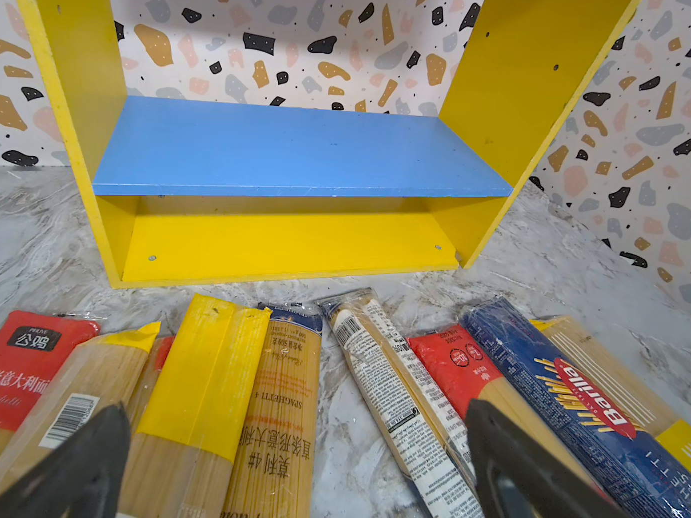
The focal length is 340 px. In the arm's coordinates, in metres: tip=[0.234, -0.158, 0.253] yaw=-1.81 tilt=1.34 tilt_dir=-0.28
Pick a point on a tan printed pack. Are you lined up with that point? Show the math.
Tan printed pack: at (283, 411)
Going straight down, the gripper lands: below the image
Offset right in the image ≈ 0.024 m
Offset up in the image ≈ 0.100 m
Image right, in the arm's axes = (cos(yaw), sin(yaw)) = (cos(-1.81), sin(-1.81)) = (-0.237, -0.972)
Image up, in the arm's axes = (-sin(yaw), cos(yaw)) = (0.972, -0.237)
Move = offset right × image right + offset up × image up = 0.024 × (-0.237, -0.972) + 0.100 × (0.972, -0.237) = (0.092, -0.047) m
Target = tip + move = (0.234, -0.158) + (0.092, -0.047) = (0.326, -0.205) m
Length of the move = √(0.092² + (-0.047)²) = 0.103 m
Lined up (within 0.02 m)? 0.103 ≥ 0.02, so no
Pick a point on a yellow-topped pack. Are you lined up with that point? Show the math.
Yellow-topped pack: at (206, 375)
Going straight down, the gripper lands: below the image
Offset right in the image ≈ -0.049 m
Offset up in the image ≈ 0.116 m
Image right, in the arm's axes = (cos(yaw), sin(yaw)) = (cos(-1.81), sin(-1.81)) = (-0.237, -0.972)
Image up, in the arm's axes = (-sin(yaw), cos(yaw)) = (0.972, -0.237)
Move = offset right × image right + offset up × image up = -0.049 × (-0.237, -0.972) + 0.116 × (0.972, -0.237) = (0.124, 0.020) m
Target = tip + move = (0.234, -0.158) + (0.124, 0.020) = (0.358, -0.138) m
Length of the move = √(0.124² + 0.020²) = 0.126 m
Lined up (within 0.02 m)? 0.126 ≥ 0.02, so no
